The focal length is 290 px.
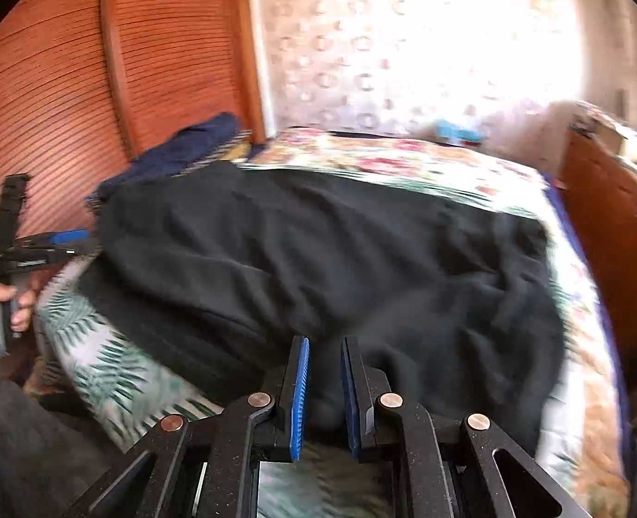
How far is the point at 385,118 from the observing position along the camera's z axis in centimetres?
190.9

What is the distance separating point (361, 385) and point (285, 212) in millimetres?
300

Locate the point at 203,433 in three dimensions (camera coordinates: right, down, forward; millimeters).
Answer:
(-31, 46, 63)

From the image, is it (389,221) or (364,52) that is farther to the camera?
(364,52)

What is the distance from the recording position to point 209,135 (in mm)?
465

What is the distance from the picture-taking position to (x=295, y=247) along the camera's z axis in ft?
0.984

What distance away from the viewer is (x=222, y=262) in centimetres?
27.9

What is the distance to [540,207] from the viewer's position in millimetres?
882

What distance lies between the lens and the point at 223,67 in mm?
1116

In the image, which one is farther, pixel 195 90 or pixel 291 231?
pixel 195 90

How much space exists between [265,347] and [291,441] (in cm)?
15.7

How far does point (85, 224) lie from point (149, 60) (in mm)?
638

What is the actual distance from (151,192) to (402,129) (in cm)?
194.7

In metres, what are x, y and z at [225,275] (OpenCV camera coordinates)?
(-0.088, 0.015, 0.267)

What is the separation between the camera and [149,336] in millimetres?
229

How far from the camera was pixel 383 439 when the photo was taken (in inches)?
2.43

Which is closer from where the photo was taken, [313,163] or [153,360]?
[153,360]

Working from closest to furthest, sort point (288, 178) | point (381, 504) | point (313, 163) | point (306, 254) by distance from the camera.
point (381, 504) → point (306, 254) → point (288, 178) → point (313, 163)

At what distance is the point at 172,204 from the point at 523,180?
1.357 metres

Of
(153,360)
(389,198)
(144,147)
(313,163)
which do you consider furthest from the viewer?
(313,163)

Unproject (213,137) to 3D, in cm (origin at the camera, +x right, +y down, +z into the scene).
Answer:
(-18.9, -22.0, 47.1)

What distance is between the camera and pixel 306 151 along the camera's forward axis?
1.331 meters

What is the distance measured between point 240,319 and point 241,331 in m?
0.011
